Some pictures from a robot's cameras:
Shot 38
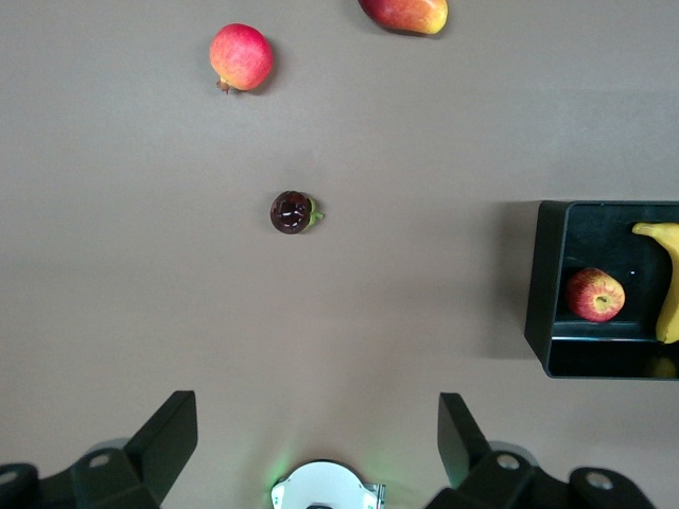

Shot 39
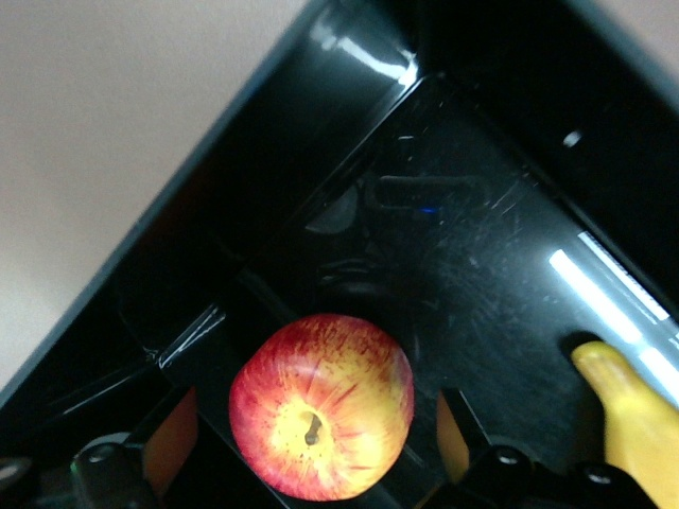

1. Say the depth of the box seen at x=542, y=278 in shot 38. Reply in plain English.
The camera is separated from the box seen at x=542, y=278 in shot 38 by 22.7 inches.
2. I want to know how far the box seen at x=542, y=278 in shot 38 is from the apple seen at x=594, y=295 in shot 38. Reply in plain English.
The estimated distance from the apple seen at x=594, y=295 in shot 38 to the box seen at x=542, y=278 in shot 38 is 2.8 inches.
